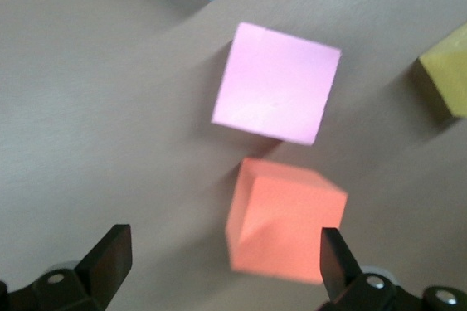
how far is the pink block located at 278,80 off the gripper centerline, left or right?
A. left 3 cm
B. right 3 cm
Answer: B
how far is the orange block located at 283,204 off the gripper centerline, left or right?
A. left 3 cm
B. right 3 cm
Answer: B
How far is the pink block located at 278,80 in front of your fingers, counting only the direction they point?
A. 3 cm
B. 7 cm
Answer: A
What's the along-axis gap between the gripper tips and the orange block located at 283,204?
A. 3 cm
B. 2 cm
C. 1 cm
D. 6 cm
Answer: A
